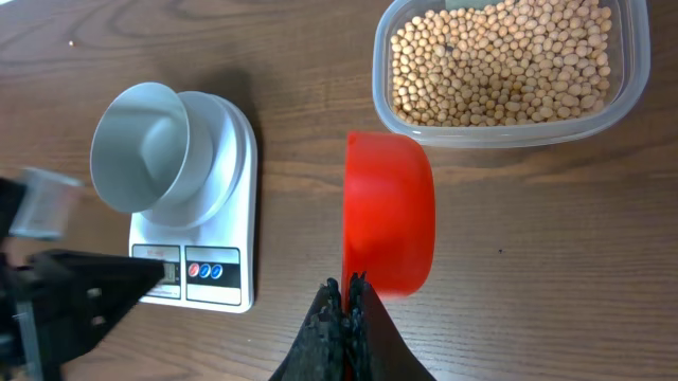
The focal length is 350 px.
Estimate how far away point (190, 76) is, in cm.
40.7
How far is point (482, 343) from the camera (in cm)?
26.3
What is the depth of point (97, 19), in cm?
48.7
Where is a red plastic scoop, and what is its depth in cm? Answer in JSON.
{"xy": [389, 197], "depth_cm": 10.7}
